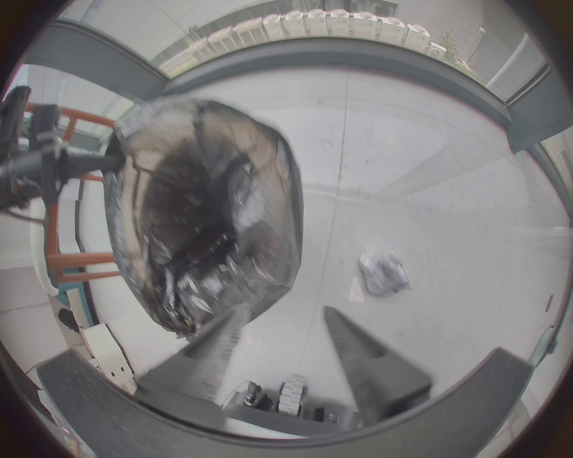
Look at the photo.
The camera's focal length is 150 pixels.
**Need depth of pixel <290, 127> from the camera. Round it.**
I'd say 35 cm.

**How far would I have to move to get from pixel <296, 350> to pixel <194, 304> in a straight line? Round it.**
My estimate is 36 cm.

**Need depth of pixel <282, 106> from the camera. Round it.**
Somewhere near 36 cm.

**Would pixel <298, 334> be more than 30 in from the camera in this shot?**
no

